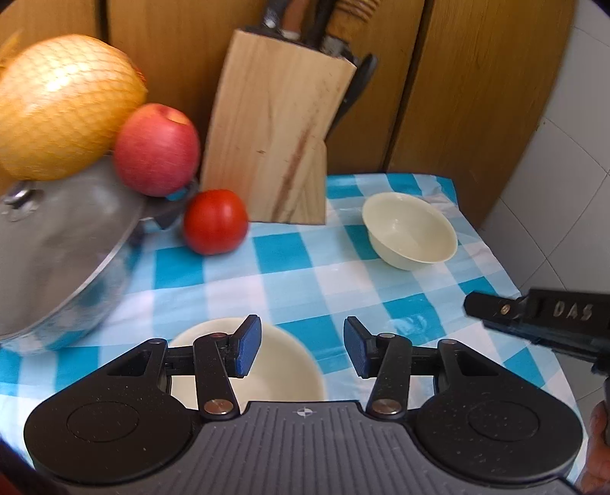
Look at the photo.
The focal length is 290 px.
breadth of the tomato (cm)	6
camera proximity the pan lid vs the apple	apple
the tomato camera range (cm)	26
